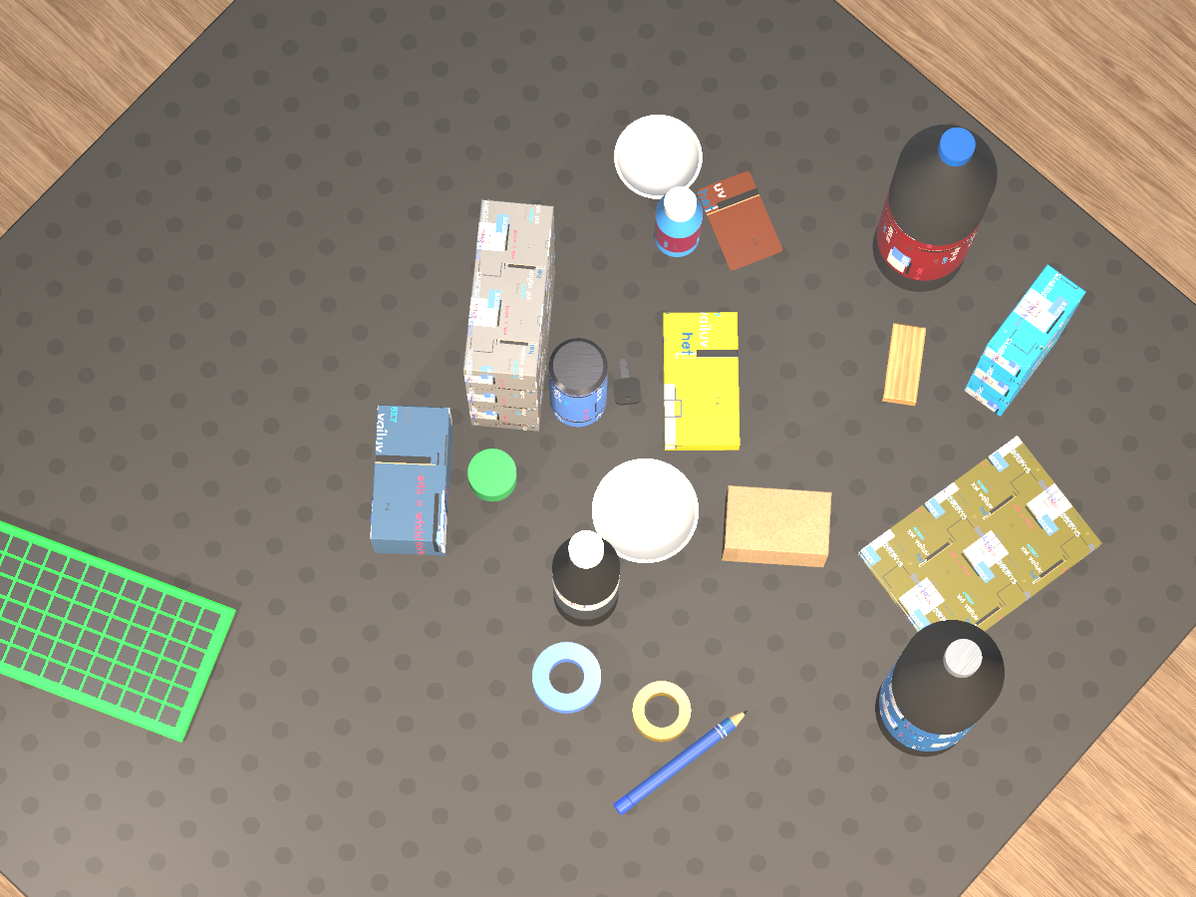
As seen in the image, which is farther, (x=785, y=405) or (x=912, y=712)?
(x=785, y=405)

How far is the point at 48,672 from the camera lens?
2842 millimetres

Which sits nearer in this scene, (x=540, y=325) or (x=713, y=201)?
(x=540, y=325)

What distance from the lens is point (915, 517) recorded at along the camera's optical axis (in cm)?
288.0

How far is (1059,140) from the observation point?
12.937ft

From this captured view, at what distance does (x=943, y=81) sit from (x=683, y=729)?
138.6cm

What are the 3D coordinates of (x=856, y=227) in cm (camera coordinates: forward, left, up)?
(295.6, -24.5, 20.9)

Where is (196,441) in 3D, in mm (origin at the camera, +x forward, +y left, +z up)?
(2908, 374, 7)

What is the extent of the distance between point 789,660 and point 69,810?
671 millimetres

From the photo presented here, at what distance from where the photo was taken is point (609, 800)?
283.6 centimetres

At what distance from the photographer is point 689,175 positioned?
9.692ft

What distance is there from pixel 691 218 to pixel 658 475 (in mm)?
240

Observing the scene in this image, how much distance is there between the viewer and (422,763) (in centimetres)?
284.3

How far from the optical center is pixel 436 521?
2.821 m

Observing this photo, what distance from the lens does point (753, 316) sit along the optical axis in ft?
9.635

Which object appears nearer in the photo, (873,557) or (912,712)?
(912,712)

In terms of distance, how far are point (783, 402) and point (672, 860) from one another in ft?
1.444
